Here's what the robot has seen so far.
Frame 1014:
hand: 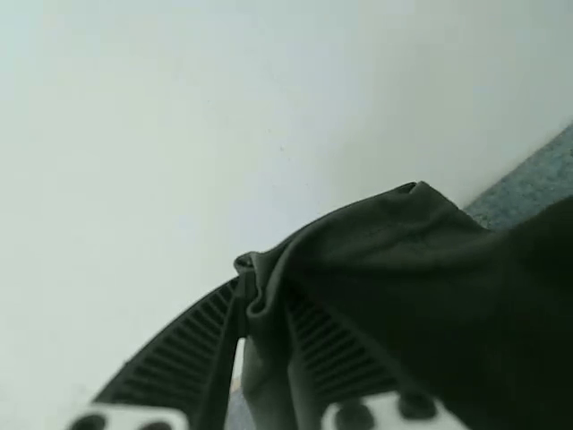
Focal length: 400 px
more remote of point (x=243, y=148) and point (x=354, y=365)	point (x=243, y=148)
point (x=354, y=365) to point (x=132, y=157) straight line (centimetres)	29.4
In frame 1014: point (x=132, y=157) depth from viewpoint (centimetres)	33.4
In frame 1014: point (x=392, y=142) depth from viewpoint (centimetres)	37.3
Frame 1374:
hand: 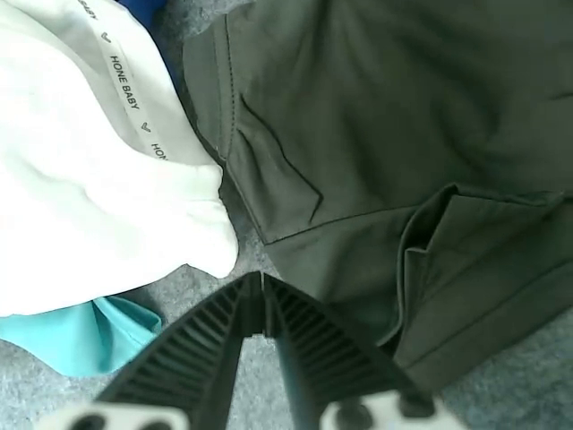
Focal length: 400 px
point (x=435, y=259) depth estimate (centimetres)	19.4
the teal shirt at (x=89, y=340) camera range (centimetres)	23.3
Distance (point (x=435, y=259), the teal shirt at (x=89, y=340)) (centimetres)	19.5
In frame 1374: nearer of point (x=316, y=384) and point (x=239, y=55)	point (x=316, y=384)
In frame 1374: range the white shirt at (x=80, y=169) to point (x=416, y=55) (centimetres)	17.0
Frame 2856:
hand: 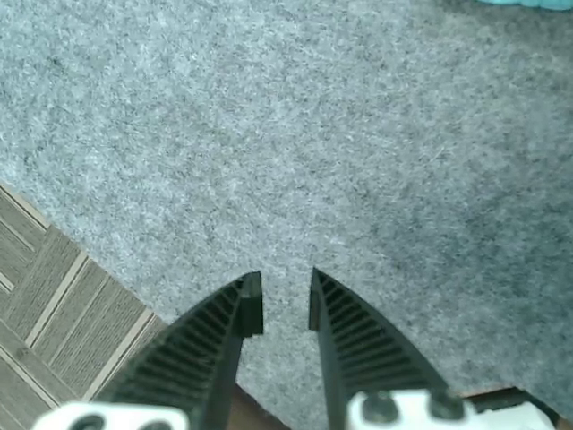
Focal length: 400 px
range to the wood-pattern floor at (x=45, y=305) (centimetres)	110.4
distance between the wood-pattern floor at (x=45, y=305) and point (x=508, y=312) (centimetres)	121.3
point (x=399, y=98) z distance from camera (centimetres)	16.9
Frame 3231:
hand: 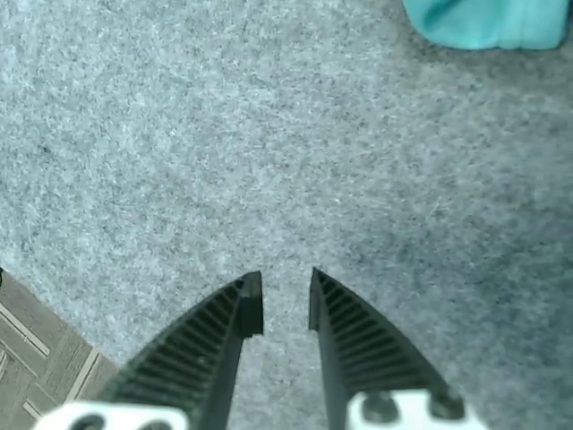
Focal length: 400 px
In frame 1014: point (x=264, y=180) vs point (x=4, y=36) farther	point (x=264, y=180)
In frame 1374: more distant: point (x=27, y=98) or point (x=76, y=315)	point (x=76, y=315)
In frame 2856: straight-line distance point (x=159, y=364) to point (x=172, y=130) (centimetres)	13.5
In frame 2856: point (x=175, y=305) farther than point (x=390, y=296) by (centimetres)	3.3
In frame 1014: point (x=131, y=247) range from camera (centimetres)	37.6
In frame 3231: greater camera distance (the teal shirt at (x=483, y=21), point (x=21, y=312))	point (x=21, y=312)
